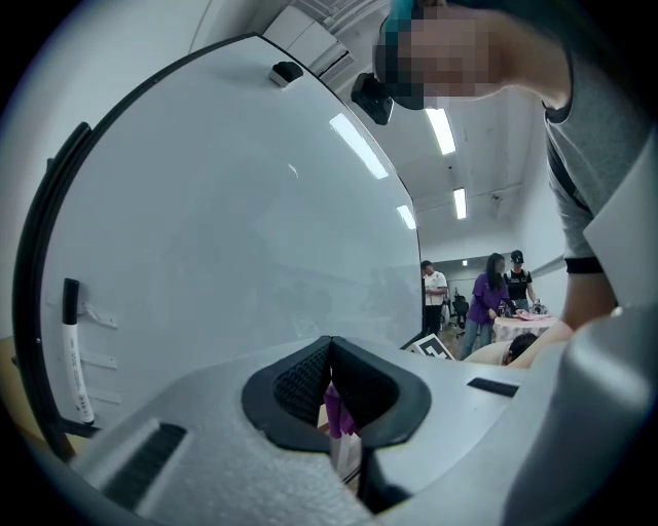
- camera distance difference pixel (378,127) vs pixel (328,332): 159.3 centimetres.
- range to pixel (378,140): 207.2 centimetres.
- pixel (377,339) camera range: 38.3 centimetres.
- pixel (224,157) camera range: 15.7 centimetres.
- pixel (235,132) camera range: 16.6 centimetres.
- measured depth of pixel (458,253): 370.7 centimetres.
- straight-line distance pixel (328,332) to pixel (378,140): 285.4 centimetres.
